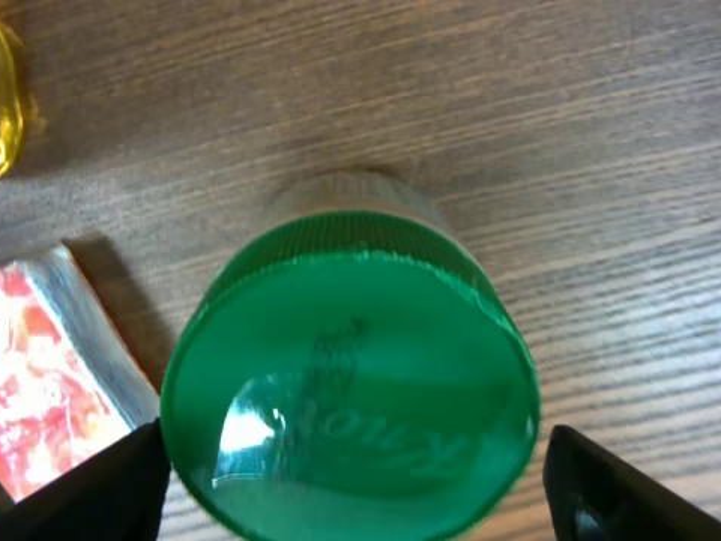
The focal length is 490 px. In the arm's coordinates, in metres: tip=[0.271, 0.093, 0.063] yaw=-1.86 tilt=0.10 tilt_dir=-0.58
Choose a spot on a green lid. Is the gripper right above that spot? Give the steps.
Green lid: at (350, 391)
Spot straight below the gripper: (356, 448)
Offset right in the image: about -0.001 m
Offset up in the image: about 0.016 m
Image right, in the arm's axes = (cos(yaw), sin(yaw)) = (cos(-1.86), sin(-1.86)) = (-0.285, -0.958)
Image up, in the arm's axes = (-sin(yaw), cos(yaw)) = (0.958, -0.285)
Move = offset right * image right + offset up * image up = -0.001 * (-0.285, -0.958) + 0.016 * (0.958, -0.285) = (0.016, -0.004) m
Target = tip + move = (0.271, 0.093) + (0.016, -0.004) = (0.287, 0.089) m
Distance to move = sqrt(0.016^2 + (-0.004)^2) = 0.016 m
Lined up (within 0.02 m)? 0.016 < 0.02, so yes
